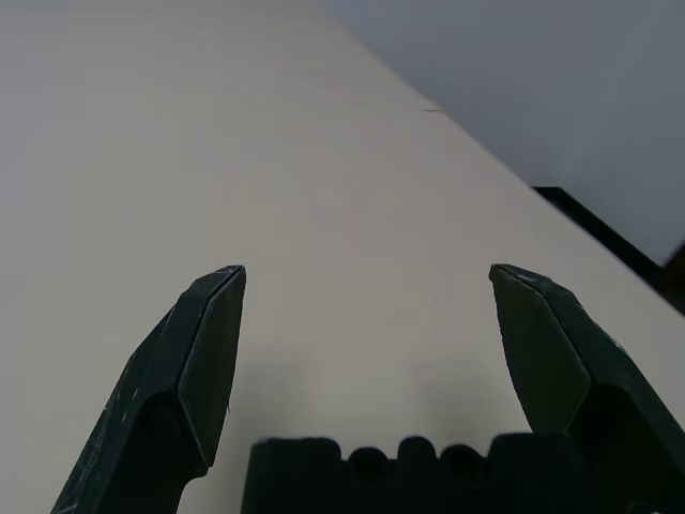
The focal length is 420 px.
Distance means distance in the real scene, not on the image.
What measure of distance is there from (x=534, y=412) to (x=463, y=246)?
0.658 ft

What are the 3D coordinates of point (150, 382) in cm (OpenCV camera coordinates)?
(-3.4, 2.3, 7.7)

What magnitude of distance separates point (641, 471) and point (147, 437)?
0.084 metres

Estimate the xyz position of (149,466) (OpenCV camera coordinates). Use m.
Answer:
(-0.033, 0.037, 0.074)

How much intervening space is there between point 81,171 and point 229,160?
0.323ft

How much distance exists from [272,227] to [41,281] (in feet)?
0.399

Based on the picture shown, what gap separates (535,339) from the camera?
9.5 cm

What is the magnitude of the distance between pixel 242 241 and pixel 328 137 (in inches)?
7.24

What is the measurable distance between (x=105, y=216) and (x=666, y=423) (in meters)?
0.256

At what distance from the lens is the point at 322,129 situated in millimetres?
404

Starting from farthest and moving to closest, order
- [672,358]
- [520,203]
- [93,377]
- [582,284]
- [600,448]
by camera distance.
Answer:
[520,203], [582,284], [672,358], [93,377], [600,448]

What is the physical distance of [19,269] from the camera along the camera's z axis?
0.196 metres

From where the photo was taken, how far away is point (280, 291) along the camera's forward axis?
0.712 ft

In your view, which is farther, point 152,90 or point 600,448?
point 152,90

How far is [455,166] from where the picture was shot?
0.394m

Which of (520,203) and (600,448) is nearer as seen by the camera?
(600,448)

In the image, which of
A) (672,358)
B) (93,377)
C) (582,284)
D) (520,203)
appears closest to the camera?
(93,377)

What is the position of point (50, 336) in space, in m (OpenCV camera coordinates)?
(-0.117, 0.032, 0.171)

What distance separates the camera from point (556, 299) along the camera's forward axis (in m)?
0.093

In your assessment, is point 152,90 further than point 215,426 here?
Yes

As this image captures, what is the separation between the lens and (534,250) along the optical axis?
30.2 cm

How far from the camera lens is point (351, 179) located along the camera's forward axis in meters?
0.333

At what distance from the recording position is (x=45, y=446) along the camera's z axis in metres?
0.138
